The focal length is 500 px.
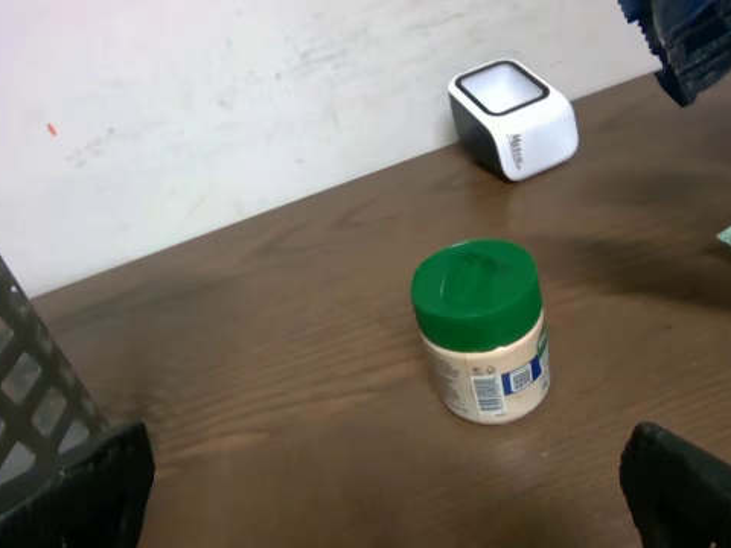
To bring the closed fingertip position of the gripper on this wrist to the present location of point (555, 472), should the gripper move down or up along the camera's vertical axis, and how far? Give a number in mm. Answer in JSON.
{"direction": "down", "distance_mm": 66}

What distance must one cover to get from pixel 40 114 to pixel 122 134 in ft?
0.252

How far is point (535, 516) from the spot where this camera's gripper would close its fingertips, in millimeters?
175

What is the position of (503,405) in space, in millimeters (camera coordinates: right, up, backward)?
(74, -71, -263)

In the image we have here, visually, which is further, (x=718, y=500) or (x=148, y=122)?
(x=148, y=122)

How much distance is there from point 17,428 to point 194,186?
0.401m

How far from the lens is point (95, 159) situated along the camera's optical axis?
1.778ft

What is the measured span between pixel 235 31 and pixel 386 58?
0.532 ft

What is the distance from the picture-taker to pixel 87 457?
0.269ft

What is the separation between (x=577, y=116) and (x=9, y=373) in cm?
59.2

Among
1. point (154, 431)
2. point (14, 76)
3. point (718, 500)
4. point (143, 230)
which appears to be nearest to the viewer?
point (718, 500)

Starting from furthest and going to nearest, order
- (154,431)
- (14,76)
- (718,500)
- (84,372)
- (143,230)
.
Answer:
1. (143,230)
2. (14,76)
3. (84,372)
4. (154,431)
5. (718,500)

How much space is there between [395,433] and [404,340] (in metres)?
0.078

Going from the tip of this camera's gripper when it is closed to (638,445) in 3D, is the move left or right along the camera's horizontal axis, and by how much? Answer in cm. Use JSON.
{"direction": "right", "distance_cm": 4.8}

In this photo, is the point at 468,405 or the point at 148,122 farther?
the point at 148,122

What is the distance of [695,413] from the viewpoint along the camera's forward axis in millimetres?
246

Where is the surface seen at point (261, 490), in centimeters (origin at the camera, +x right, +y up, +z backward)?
(-6.0, -12.6, -28.7)

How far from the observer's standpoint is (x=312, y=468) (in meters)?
0.290

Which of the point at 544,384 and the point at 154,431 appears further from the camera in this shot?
the point at 154,431

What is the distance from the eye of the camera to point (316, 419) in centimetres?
31.9

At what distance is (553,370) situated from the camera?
0.295 m

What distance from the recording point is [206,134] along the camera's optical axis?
0.553m

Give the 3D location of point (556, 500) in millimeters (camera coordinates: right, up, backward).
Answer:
(92, -109, -233)

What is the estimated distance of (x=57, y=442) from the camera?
24.0 cm

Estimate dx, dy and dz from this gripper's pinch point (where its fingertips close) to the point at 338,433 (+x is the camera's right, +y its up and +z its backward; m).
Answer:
(-0.019, -0.064, -0.210)

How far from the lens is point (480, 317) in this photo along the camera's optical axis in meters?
0.232

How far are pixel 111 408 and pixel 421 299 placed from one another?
27.9 cm
